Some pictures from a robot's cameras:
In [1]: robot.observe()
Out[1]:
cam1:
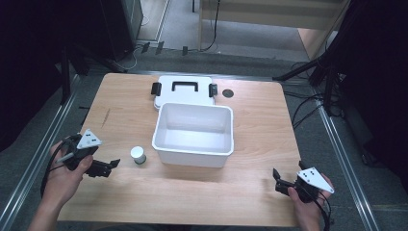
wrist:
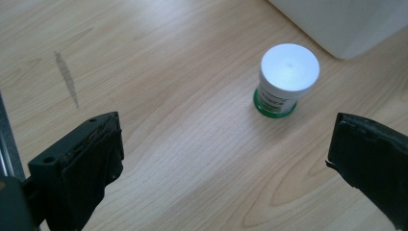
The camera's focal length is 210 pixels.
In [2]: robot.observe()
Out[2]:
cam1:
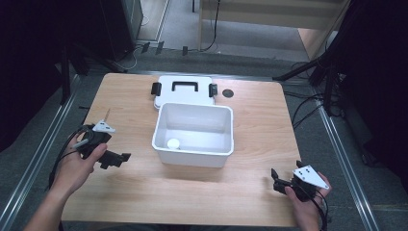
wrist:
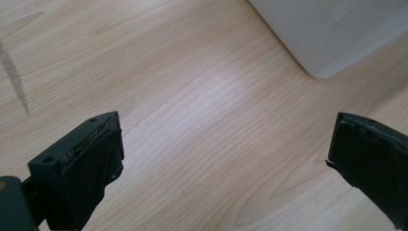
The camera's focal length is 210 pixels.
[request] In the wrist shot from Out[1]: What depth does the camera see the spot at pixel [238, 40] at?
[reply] Close to 226 mm.
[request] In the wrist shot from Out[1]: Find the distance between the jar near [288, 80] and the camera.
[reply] Depth: 143 mm.
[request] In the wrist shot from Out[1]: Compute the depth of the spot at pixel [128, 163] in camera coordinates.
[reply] That's 189 mm.
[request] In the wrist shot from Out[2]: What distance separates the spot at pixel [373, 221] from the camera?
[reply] Estimated at 170 mm.
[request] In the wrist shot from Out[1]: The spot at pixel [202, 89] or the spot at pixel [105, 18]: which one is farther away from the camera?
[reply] The spot at pixel [105, 18] is the more distant one.
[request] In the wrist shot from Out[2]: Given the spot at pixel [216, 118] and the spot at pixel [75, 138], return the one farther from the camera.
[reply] The spot at pixel [216, 118], by depth.
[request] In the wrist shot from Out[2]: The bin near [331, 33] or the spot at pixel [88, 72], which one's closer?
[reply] The bin near [331, 33], by the look of it.
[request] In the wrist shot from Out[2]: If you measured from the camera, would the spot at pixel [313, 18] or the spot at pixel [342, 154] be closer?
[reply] The spot at pixel [342, 154] sits closer.
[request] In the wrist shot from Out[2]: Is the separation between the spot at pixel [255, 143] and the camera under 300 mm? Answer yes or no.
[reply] Yes
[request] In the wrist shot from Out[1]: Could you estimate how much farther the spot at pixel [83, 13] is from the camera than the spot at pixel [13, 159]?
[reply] Looks like 69 mm.
